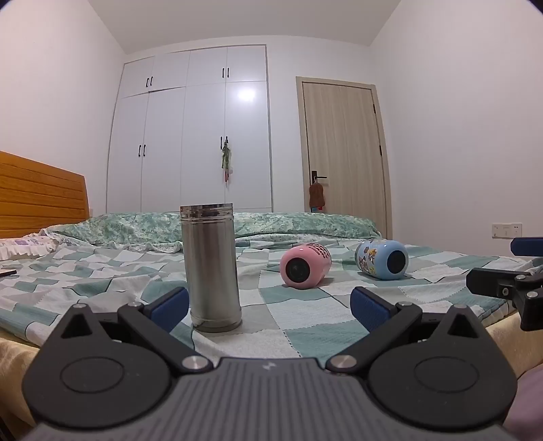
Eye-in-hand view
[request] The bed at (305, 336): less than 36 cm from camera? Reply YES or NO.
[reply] YES
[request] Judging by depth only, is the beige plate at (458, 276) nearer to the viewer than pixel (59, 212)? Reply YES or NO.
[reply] I'd need a view that shows the beige plate, and this one doesn't.
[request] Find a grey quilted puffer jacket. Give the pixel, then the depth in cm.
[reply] I don't see any grey quilted puffer jacket in this image.
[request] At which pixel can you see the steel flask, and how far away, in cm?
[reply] (211, 268), 27 cm
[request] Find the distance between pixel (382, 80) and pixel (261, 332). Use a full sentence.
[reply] distance from pixel (382, 80) to pixel (261, 332) is roughly 299 cm
